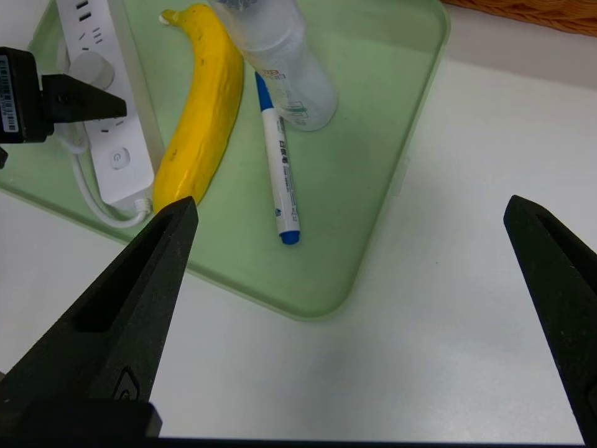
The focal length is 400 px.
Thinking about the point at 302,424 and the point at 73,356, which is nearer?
the point at 73,356

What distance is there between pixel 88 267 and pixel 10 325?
0.292 feet

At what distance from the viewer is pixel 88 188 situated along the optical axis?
342 millimetres

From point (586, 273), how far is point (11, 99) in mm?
276

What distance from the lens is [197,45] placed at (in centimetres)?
32.3

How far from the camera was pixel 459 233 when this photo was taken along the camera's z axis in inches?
11.02

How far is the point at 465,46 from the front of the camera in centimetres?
30.6

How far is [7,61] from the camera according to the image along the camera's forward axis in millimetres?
225

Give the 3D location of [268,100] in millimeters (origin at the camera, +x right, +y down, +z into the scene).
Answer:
(-23, -97, 318)

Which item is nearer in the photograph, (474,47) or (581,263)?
(581,263)

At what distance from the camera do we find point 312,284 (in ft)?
0.98

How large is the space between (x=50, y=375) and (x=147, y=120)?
0.31 metres

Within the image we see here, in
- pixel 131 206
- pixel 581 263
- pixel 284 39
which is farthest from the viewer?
pixel 131 206

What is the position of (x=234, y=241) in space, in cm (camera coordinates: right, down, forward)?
(-5.0, 1.4, 32.0)

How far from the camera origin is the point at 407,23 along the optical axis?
318mm

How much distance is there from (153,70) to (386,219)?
0.827 ft

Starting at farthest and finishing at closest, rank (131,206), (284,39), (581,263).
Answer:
(131,206) > (284,39) > (581,263)

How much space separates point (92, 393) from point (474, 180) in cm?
27.8

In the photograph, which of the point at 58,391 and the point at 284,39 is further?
the point at 284,39

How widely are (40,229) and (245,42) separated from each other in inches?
11.05

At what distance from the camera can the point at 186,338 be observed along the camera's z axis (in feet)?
1.04

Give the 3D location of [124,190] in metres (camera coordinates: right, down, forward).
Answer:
(-0.135, -0.026, 0.318)

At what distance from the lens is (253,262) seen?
31.2 cm
